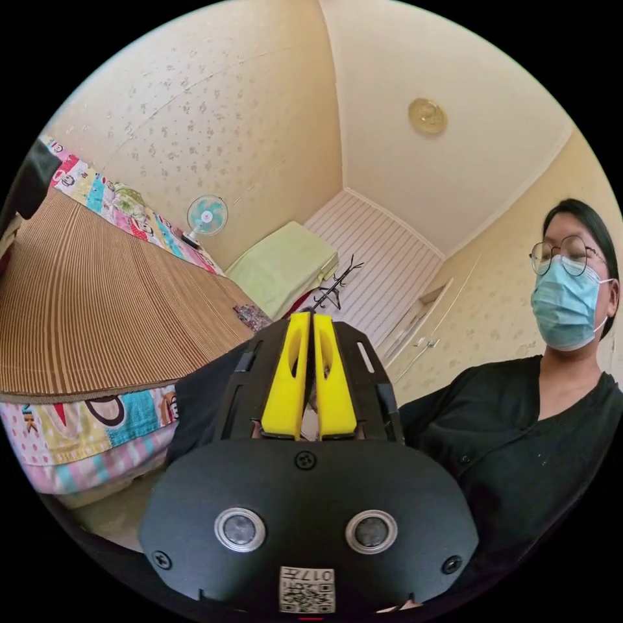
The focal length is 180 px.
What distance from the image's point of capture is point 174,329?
14.57 inches

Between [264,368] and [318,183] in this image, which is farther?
[318,183]

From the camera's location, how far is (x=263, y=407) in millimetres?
66

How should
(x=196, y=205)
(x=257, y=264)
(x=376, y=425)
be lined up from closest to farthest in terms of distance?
1. (x=376, y=425)
2. (x=196, y=205)
3. (x=257, y=264)

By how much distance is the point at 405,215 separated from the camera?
2412 mm

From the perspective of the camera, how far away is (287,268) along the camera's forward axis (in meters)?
2.181

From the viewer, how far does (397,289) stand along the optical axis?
8.251ft

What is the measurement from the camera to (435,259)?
2.541 m

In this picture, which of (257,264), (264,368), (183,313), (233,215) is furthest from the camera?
(257,264)

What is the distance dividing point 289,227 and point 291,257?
520mm

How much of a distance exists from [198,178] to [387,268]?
2.566 metres

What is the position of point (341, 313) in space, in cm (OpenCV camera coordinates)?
(38.1, -7.1, 250.4)

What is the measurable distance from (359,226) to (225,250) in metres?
2.031

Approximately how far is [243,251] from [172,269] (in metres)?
1.724

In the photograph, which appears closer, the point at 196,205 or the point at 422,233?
the point at 196,205

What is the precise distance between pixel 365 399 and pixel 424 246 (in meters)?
3.328

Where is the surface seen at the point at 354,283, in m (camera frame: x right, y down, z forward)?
(0.569, -0.497, 2.546)

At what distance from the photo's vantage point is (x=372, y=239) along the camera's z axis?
263.8 cm

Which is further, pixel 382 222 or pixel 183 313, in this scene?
pixel 382 222

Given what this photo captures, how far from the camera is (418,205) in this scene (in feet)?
6.689

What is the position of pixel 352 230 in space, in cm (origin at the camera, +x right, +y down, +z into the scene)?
(61.1, -138.1, 267.2)

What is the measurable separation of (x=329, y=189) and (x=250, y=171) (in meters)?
1.612

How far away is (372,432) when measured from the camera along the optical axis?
5.8 cm
